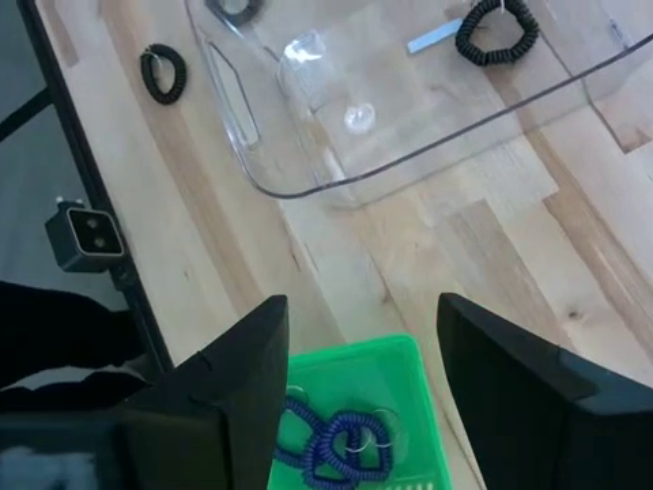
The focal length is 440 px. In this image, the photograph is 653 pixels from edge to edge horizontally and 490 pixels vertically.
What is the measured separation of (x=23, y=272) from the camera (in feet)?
5.110

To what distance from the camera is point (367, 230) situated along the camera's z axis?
1.066 feet

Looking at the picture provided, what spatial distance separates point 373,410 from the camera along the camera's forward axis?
0.305 meters

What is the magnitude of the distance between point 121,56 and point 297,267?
10.45 inches

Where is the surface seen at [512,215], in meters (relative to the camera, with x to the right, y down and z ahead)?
(0.124, -0.020, 0.296)

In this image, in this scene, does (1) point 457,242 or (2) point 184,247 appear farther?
(2) point 184,247

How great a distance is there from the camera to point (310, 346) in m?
0.329

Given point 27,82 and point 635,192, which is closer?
point 635,192

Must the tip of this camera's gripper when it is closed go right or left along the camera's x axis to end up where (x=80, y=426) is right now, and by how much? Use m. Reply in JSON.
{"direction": "left", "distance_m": 0.031}

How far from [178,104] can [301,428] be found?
0.285 metres

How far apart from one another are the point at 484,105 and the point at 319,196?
13.5 cm

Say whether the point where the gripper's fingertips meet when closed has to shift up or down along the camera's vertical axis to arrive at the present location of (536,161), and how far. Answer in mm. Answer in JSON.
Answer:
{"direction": "up", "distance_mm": 75}

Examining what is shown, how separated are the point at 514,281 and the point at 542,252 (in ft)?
0.083

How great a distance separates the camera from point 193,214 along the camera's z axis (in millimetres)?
371

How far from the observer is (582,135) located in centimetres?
28.8

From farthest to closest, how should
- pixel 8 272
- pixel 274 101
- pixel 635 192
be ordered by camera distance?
pixel 8 272
pixel 274 101
pixel 635 192

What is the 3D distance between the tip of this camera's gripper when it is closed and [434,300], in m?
0.208

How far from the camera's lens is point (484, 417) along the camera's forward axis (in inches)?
3.24

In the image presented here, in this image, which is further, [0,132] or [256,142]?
[0,132]

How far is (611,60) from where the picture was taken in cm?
28.5

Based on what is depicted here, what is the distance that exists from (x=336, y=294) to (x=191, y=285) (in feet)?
0.408

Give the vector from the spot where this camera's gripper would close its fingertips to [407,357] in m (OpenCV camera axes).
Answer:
(0.036, 0.047, 0.151)

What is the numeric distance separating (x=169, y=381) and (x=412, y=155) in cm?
28.1

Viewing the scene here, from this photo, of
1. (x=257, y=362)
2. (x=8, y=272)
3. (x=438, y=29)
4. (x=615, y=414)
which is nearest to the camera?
(x=615, y=414)

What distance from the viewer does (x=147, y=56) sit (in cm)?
39.1

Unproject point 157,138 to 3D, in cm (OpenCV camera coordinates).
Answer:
(-14.9, -9.4, 39.0)

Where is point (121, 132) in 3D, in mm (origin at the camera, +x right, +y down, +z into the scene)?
(-186, -102, 402)
